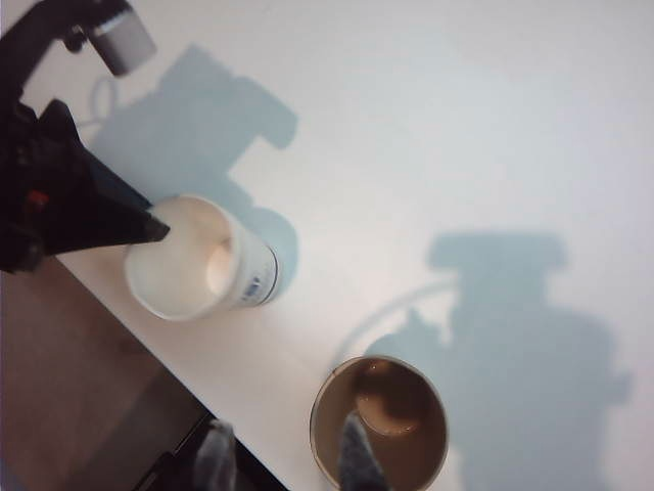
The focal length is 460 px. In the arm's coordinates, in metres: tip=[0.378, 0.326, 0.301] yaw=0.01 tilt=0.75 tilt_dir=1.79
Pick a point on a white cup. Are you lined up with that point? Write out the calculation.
White cup: at (209, 265)
Going straight down, the gripper lands at: (390, 359)
Error right in the image ≈ -0.142 m
Error up in the image ≈ 0.067 m
Image right, in the arm's axes = (cos(yaw), sin(yaw)) = (cos(0.01), sin(0.01)) = (1.000, 0.010)
Image up, in the arm's axes = (-sin(yaw), cos(yaw)) = (-0.010, 1.000)
Move = error right × image right + error up × image up = -0.142 × (1.000, 0.010) + 0.067 × (-0.010, 1.000) = (-0.143, 0.066) m
New position = tip + move = (0.378, 0.326) + (-0.143, 0.066) = (0.235, 0.392) m
Length of the move = √((-0.143)² + 0.066²) = 0.157 m
Lined up (within 0.02 m)? 0.157 ≥ 0.02, so no
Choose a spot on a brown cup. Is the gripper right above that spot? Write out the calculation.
Brown cup: at (395, 401)
Going straight down, the gripper lands at: (390, 359)
Error right in the image ≈ 0.003 m
Error up in the image ≈ -0.029 m
Image right, in the arm's axes = (cos(yaw), sin(yaw)) = (cos(0.01), sin(0.01)) = (1.000, 0.010)
Image up, in the arm's axes = (-sin(yaw), cos(yaw)) = (-0.010, 1.000)
Move = error right × image right + error up × image up = 0.003 × (1.000, 0.010) + (-0.029) × (-0.010, 1.000) = (0.003, -0.029) m
New position = tip + move = (0.378, 0.326) + (0.003, -0.029) = (0.381, 0.297) m
Length of the move = √(0.003² + (-0.029)²) = 0.029 m
Lined up (within 0.02 m)? 0.029 ≥ 0.02, so no
